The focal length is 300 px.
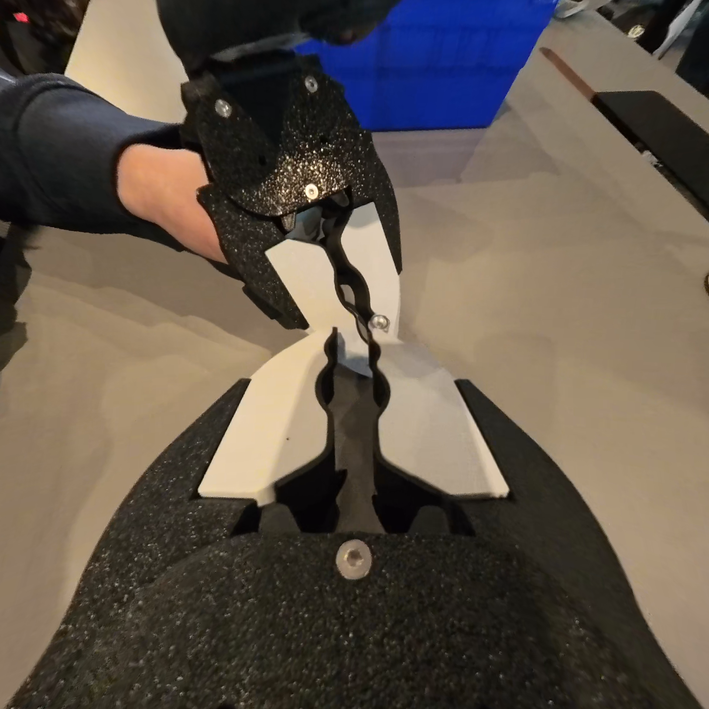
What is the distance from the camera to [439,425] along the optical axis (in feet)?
0.257

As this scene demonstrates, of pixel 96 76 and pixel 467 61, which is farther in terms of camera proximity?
pixel 96 76

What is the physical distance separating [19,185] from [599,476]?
1.268 feet

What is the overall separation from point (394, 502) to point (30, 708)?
6.3cm

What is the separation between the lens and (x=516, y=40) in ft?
0.817

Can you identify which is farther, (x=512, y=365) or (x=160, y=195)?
(x=512, y=365)

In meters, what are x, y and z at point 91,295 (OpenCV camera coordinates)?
(-0.175, -0.039, 0.197)

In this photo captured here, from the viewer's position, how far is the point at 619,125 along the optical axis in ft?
1.159

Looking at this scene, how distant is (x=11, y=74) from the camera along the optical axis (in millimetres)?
695

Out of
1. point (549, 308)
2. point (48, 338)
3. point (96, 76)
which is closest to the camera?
point (48, 338)

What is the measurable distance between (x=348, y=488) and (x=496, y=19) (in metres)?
0.362

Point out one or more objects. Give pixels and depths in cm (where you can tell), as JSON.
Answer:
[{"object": "grey table", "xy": [537, 307], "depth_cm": 22.1}, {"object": "blue bin", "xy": [430, 65], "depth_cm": 25.5}, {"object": "bolt", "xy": [380, 321]}]

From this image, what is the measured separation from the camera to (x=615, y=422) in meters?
0.185

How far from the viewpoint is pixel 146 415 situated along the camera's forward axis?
16.7 cm

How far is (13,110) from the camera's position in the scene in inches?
6.32

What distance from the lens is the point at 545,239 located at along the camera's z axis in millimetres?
253

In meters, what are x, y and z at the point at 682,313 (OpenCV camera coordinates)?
(0.252, -0.032, 0.228)

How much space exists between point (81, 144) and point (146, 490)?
0.667ft
